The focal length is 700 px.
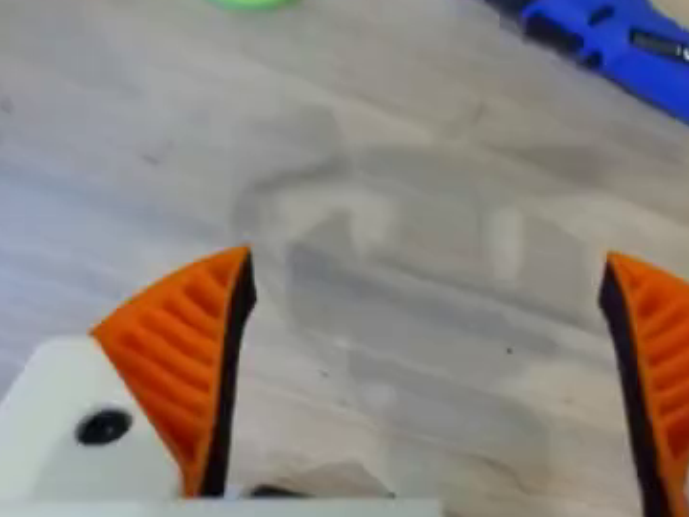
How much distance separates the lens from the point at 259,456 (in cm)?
45.9

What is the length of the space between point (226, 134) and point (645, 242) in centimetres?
27.9

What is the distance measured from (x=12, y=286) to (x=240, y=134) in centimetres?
16.2

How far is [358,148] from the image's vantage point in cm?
43.5

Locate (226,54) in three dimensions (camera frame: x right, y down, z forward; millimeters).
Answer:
(-70, -123, 426)

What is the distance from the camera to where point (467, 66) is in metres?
0.43

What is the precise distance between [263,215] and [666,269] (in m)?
0.27

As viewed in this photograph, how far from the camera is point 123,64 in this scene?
1.395 feet

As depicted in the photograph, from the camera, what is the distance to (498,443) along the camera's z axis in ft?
1.52

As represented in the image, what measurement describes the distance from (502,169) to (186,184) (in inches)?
7.73

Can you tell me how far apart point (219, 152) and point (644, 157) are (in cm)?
27.2

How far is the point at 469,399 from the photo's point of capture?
458mm

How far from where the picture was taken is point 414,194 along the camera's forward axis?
0.44m

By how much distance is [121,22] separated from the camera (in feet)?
1.38

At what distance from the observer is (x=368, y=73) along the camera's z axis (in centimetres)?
42.9

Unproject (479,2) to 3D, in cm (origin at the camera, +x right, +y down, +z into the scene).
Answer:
(8.4, -16.0, 42.5)

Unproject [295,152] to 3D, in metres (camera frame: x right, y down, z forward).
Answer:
(-0.029, -0.066, 0.434)

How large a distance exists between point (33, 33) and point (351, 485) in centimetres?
33.7
